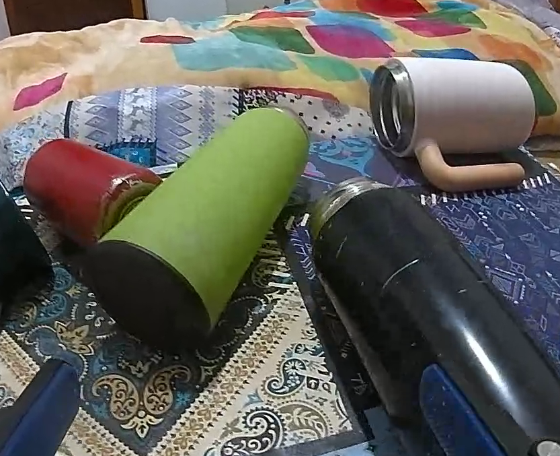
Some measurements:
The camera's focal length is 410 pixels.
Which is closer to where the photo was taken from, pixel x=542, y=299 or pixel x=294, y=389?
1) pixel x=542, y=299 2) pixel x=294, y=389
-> 2
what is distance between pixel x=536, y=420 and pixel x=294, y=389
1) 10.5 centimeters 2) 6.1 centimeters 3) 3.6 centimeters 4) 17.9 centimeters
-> 1
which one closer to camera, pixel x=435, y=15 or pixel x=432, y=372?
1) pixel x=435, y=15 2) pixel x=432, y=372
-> 2
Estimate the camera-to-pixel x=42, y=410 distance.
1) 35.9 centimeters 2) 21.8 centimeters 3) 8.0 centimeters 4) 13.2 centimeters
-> 3
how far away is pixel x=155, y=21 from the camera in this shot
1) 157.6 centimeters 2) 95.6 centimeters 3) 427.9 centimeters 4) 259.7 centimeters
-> 2
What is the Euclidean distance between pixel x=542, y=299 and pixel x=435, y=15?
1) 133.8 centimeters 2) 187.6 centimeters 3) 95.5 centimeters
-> 3
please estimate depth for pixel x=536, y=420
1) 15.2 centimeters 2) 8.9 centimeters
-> 2
